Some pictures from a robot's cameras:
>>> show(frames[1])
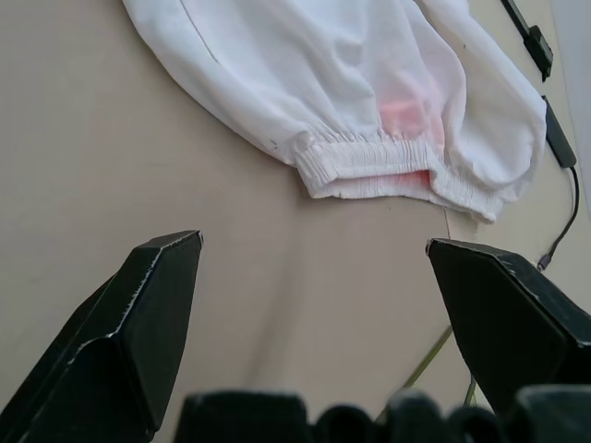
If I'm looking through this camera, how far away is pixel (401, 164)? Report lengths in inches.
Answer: Close to 10.3 inches.
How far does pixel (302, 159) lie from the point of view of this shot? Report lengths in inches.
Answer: About 8.1 inches.
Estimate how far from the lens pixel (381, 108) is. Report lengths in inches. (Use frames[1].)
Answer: Close to 10.3 inches.
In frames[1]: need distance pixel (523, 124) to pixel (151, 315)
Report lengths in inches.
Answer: About 13.7 inches, straight-line.
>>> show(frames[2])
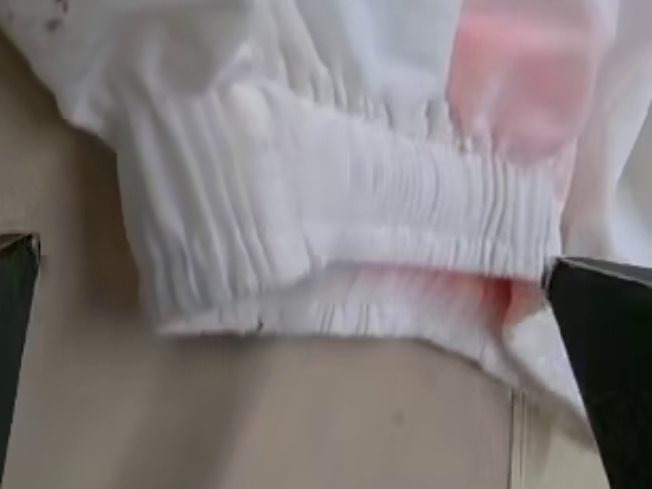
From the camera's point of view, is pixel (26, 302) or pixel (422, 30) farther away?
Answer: I'd go with pixel (422, 30).
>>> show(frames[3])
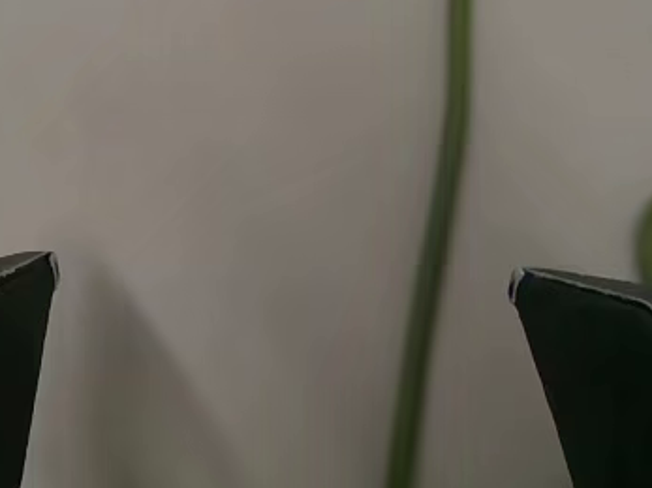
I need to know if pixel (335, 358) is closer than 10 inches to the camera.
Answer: Yes.
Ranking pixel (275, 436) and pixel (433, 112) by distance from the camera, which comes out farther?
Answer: Pixel (433, 112) is further away.
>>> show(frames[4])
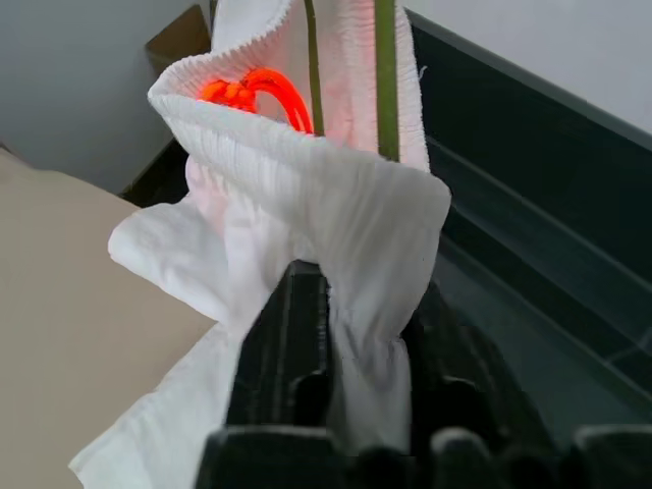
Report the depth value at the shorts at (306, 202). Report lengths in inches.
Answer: 2.7 inches or so.
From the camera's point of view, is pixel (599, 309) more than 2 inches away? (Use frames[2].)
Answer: Yes.
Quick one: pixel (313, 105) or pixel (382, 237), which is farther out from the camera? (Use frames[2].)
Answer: Looks like pixel (382, 237).
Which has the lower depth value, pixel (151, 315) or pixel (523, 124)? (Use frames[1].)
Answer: pixel (151, 315)
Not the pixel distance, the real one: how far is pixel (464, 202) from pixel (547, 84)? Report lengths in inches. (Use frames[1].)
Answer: Roughly 15.2 inches.
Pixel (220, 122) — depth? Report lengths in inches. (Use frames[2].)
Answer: Estimated at 3.9 inches.
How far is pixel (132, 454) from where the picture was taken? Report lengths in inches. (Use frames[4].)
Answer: Pixel (132, 454) sits about 10.1 inches away.
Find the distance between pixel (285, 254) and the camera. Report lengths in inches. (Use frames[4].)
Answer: Somewhere near 3.4 inches.
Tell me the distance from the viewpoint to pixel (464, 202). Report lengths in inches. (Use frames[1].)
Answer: 12.4 inches.
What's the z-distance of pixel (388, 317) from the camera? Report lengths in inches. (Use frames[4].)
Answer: 2.4 inches, roughly.
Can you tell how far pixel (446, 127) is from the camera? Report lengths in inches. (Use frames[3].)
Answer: Close to 5.7 inches.
